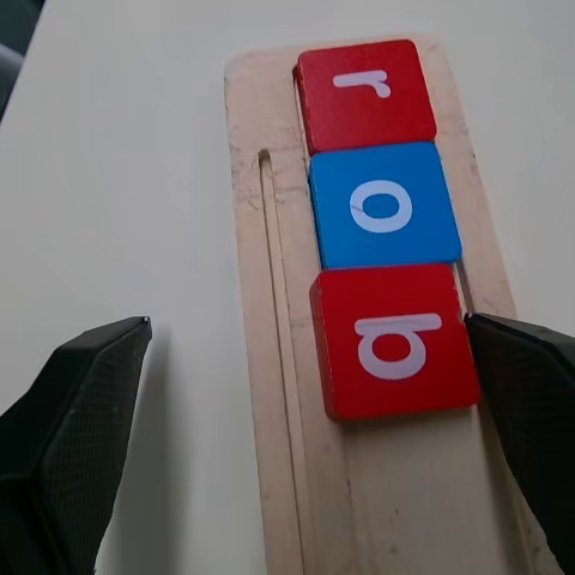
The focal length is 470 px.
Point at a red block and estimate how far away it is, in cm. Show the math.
Position in the image: (391, 334)
Endpoints: (385, 267), (403, 412)
Size in the image = sqrt((403 - 385)^2 + (412 - 267)^2) = 146 px
Real size ≈ 3.0 cm
Distance = focal length * real size / size in the image = 470 * 3.0 / 146 = 9.7 cm
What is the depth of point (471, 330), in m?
0.100
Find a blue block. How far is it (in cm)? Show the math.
Position in the image: (380, 198)
Endpoints: (316, 214), (449, 200)
Size in the image = sqrt((449 - 316)^2 + (214 - 200)^2) = 134 px
Real size ≈ 3.1 cm
Distance = focal length * real size / size in the image = 470 * 3.1 / 134 = 10.9 cm
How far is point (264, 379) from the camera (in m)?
0.107
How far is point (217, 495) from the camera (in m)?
0.110
